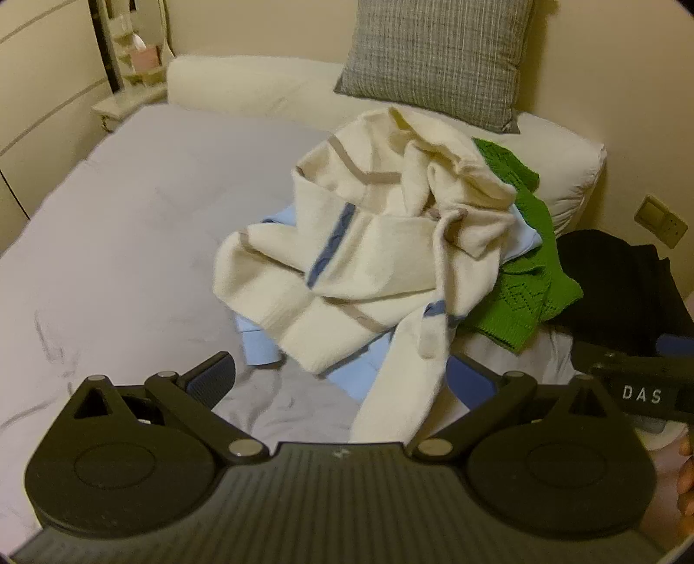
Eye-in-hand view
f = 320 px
**Question:** What distance is point (103,234) from the camera at? Reply in plain English.
**Answer:** Maybe 55.3 centimeters.

**Question:** For this image, is point (234,398) less than 94 centimeters away from the camera?
**Answer:** yep

**Question:** Work out how far point (471,292) is from the camera's viewpoint. Reply in plain English.
**Answer:** It's roughly 36.4 centimeters from the lens.

**Question:** Please report the distance between the lens and point (421,430). Reply in plain English.
**Answer:** It's 36.9 centimeters away.

**Question:** Say the depth of point (346,208). Reply in plain English.
**Answer:** The depth is 41.6 centimeters.

**Question:** Point (451,179) further away than point (110,241)?
**Answer:** nope

**Question:** How far from point (110,241) is point (471,292)? Reply in plain English.
**Answer:** Around 66.7 centimeters.

